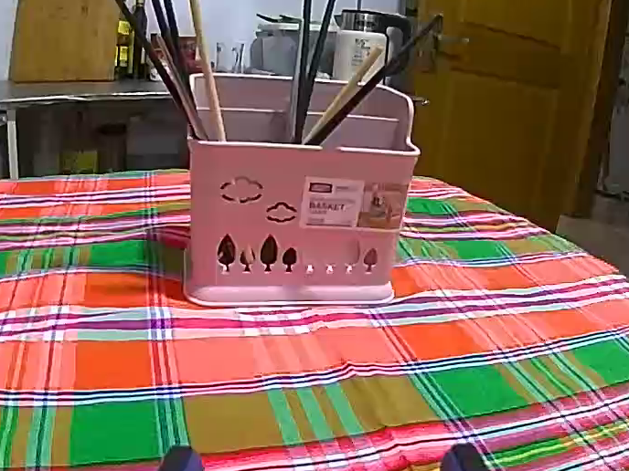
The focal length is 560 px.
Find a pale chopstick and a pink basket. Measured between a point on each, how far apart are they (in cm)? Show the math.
Pale chopstick: at (328, 112), depth ≈ 32.6 cm
Pink basket: at (288, 224), depth ≈ 35.3 cm
Gap in the image plane ≈ 7.0 cm
Depth gap = 35.3 - 32.6 = 2.7 cm
Total distance = sqrt(gap in the image plane^2 + depth gap^2) = sqrt(7.0^2 + 2.7^2) = 7.5 cm
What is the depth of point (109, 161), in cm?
154.0
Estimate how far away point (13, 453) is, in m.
0.222
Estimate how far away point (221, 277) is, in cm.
36.4
